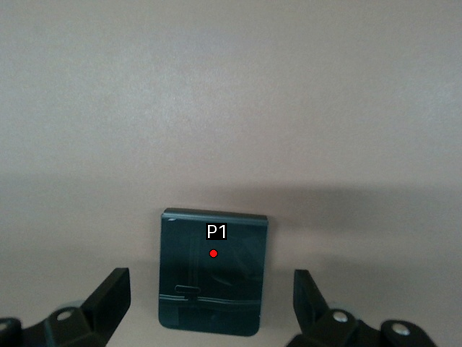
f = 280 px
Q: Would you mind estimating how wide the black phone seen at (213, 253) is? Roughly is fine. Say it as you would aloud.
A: seven centimetres
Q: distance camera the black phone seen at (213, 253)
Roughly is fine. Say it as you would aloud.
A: nineteen centimetres
